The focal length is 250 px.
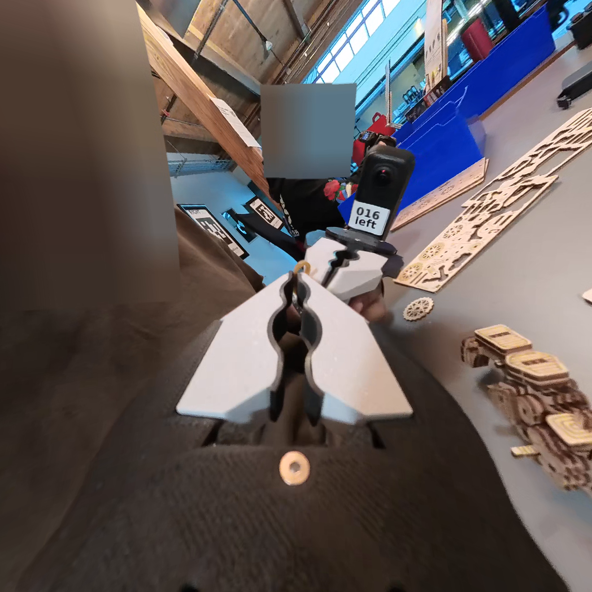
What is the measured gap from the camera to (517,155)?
0.356m

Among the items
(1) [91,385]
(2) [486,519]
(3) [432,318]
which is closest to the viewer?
(2) [486,519]

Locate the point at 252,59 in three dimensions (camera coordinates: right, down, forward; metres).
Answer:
(-0.774, -4.194, 4.430)

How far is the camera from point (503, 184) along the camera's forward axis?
0.319 m

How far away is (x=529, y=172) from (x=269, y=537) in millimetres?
422

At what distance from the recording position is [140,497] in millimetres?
46

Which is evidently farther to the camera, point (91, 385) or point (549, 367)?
point (91, 385)

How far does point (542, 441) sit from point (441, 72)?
133.9 centimetres

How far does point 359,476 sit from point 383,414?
0.019 m

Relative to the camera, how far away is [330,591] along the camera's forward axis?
0.037m

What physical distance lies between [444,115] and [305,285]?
0.690 meters

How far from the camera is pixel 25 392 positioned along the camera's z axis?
0.440 ft

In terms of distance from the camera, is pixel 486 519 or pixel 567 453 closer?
pixel 486 519

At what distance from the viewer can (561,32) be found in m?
2.581

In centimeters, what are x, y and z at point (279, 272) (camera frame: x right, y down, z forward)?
(-33.7, -47.2, 496.4)

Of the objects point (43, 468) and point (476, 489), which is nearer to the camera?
point (476, 489)

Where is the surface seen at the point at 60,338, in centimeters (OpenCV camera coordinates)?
(-14.9, 2.7, 15.7)

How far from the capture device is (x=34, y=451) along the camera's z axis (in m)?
0.124

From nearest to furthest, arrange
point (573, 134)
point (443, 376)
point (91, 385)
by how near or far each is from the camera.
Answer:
1. point (91, 385)
2. point (443, 376)
3. point (573, 134)

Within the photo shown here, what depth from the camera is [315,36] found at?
479.3 centimetres

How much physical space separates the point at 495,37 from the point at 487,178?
180.88 inches

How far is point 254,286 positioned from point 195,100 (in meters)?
2.069

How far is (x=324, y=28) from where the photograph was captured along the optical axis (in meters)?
4.761
